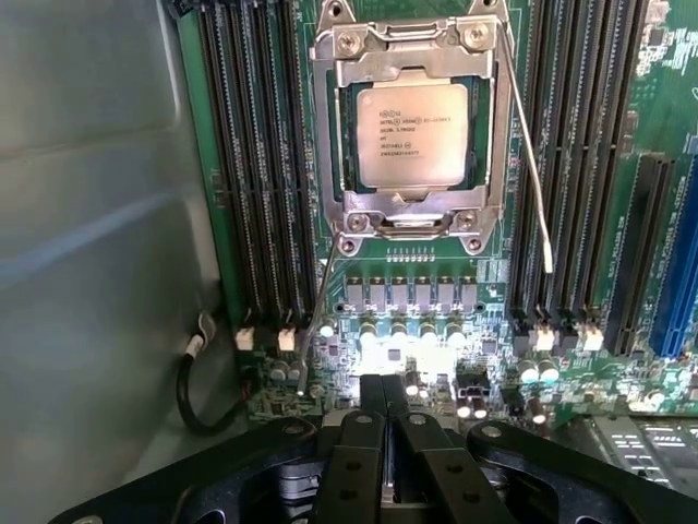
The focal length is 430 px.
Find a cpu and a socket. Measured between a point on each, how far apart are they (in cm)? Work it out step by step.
Cpu: pixel (412, 133), depth ≈ 16.9 cm
Socket: pixel (346, 213), depth ≈ 18.5 cm
Difference in the image plane ≈ 4.0 cm
Depth difference = 18.5 - 16.9 = 1.6 cm
Total distance = sqrt(difference in the image plane^2 + depth difference^2) = sqrt(4.0^2 + 1.6^2) = 4.3 cm
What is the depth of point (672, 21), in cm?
15.3
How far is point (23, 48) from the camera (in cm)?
10.2
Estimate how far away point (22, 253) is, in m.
0.102
